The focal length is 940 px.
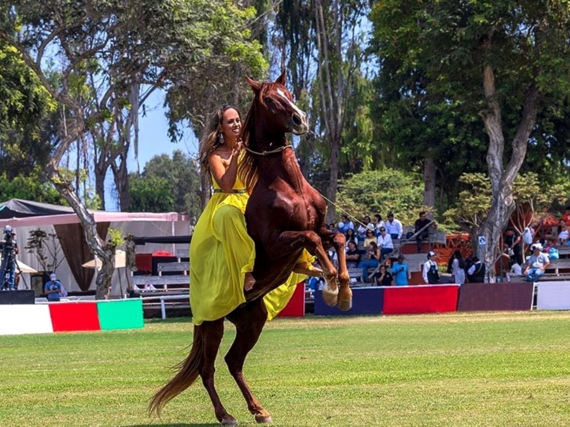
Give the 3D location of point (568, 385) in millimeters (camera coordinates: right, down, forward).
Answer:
(2813, 1707, 9365)

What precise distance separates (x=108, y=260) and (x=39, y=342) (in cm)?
976

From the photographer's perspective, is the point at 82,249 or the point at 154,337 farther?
the point at 82,249

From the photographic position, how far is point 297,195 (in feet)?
25.4

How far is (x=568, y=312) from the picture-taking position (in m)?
24.8

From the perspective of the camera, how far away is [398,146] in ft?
140

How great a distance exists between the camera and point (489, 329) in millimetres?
19282

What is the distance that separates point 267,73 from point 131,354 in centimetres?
2051

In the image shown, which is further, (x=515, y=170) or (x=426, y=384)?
(x=515, y=170)

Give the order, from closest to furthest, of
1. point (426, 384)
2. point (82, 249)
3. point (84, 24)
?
point (426, 384), point (84, 24), point (82, 249)

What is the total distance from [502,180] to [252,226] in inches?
993

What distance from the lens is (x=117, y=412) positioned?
8.91 meters

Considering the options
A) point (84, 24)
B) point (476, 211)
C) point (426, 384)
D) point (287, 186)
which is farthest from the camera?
point (476, 211)

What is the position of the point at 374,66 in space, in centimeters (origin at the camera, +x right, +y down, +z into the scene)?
(437, -718, 4597)

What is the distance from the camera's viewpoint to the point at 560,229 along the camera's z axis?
1314 inches

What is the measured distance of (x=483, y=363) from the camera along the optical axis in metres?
12.2

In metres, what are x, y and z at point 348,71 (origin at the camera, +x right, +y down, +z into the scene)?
(3.05, -6.87, 45.59)

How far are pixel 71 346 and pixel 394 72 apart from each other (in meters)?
28.1

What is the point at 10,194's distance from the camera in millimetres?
57592

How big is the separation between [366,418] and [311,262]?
56.7 inches

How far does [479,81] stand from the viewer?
32959mm

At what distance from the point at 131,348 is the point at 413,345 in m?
5.25

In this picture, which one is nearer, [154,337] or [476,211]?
[154,337]
